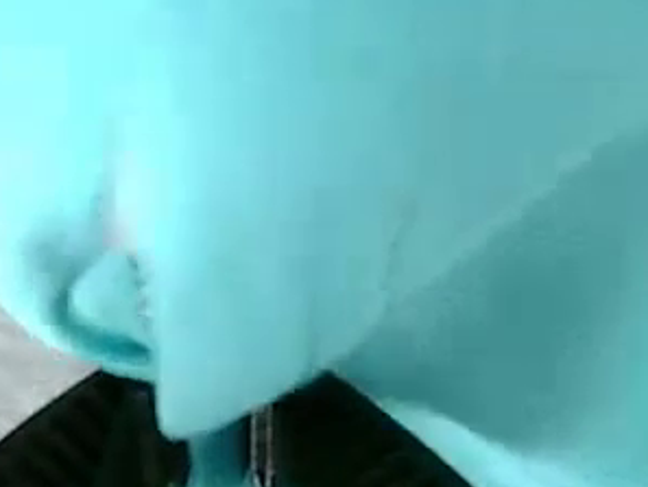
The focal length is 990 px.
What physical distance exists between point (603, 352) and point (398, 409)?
0.026m

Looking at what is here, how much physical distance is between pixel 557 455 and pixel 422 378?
0.84 inches

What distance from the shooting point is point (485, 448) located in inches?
5.20

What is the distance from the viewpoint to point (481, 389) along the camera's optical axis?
0.128 metres

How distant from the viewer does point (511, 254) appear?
117 mm

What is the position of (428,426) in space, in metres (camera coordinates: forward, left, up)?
(0.129, -0.013, -0.023)

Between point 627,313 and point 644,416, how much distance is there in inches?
0.64

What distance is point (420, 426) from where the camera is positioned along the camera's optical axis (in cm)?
12.9

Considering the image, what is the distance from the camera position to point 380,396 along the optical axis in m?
0.128

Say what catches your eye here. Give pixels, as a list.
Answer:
- teal shirt [496, 90]

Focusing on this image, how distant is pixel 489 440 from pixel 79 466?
0.183ft

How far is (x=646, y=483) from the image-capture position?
134 mm

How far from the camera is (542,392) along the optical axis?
127 mm

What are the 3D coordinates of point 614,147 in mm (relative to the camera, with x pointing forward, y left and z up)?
(107, -30, 10)

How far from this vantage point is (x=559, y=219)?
0.113 metres
